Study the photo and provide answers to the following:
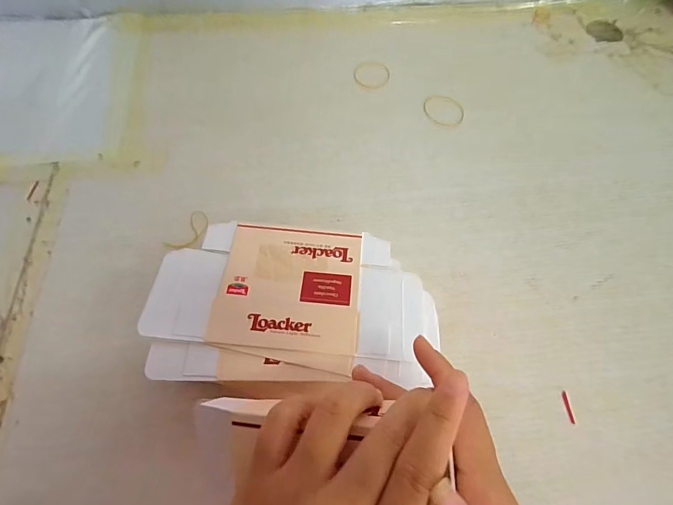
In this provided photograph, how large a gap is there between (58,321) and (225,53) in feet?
1.259

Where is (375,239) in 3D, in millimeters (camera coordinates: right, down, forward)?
(32, -11, 312)

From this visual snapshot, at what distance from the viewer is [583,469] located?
11.42 inches

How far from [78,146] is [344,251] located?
0.333 metres

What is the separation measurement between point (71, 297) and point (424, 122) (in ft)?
1.330

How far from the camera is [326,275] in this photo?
0.954 feet

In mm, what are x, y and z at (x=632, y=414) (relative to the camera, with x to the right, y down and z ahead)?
(237, 130, 308)

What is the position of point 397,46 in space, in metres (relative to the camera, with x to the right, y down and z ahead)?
(0.083, -0.280, 0.522)

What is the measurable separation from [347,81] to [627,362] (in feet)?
1.377

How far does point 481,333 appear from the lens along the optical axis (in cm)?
33.8

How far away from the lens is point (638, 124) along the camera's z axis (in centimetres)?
46.9

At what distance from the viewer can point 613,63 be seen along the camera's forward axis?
522 millimetres

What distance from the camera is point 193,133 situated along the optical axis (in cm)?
44.4

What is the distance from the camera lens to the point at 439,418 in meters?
0.151

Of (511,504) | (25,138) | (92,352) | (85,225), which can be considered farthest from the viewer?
(25,138)

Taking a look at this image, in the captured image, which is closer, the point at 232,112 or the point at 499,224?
the point at 499,224

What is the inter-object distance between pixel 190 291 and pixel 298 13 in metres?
0.469

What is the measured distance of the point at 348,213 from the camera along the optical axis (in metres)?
0.395

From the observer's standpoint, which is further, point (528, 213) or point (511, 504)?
point (528, 213)

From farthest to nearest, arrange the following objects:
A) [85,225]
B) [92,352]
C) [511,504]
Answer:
1. [85,225]
2. [92,352]
3. [511,504]

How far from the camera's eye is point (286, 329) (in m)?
0.268

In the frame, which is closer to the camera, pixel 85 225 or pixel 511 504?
pixel 511 504

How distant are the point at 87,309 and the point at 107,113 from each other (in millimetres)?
244
